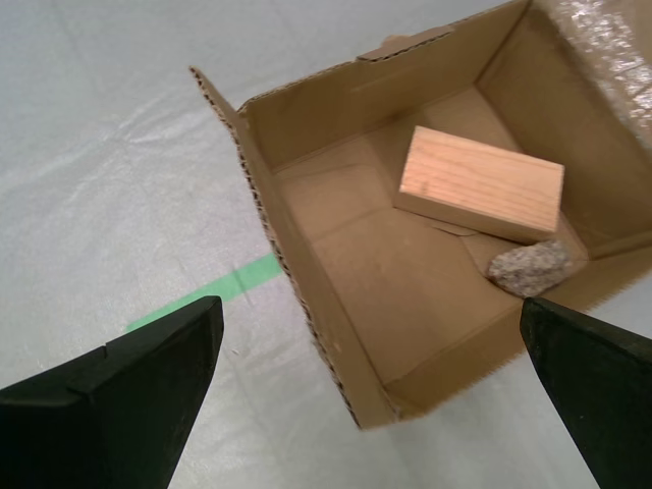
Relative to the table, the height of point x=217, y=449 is 0.0 cm.
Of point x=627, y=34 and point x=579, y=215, point x=627, y=34 is higher.
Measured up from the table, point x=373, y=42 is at 0.0 cm.
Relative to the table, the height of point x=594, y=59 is 11.2 cm.
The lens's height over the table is 32.2 cm.
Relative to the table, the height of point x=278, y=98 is 10.1 cm.
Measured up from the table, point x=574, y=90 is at 8.9 cm.
